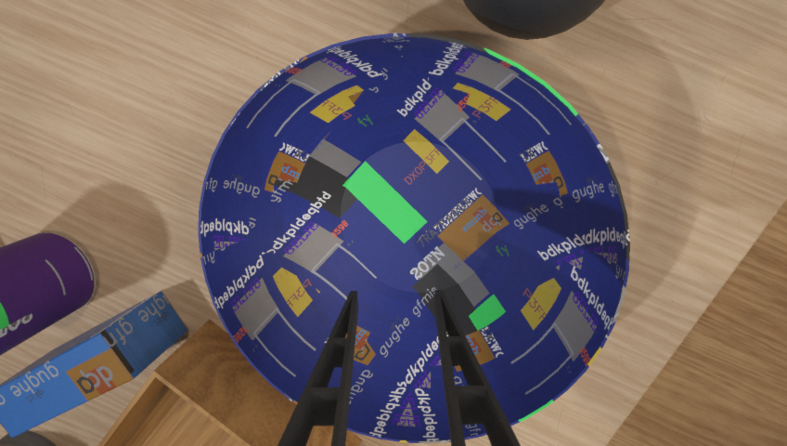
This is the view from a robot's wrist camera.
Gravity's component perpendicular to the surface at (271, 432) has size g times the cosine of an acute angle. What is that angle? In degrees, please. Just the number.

90

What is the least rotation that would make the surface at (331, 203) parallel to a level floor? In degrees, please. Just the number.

38

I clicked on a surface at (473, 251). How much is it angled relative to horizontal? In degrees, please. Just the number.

0

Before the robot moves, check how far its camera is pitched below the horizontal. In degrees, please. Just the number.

71

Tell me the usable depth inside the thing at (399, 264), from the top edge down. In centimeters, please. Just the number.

6.3

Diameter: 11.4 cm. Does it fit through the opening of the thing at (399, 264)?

yes

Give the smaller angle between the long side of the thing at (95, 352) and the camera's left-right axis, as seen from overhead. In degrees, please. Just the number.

30

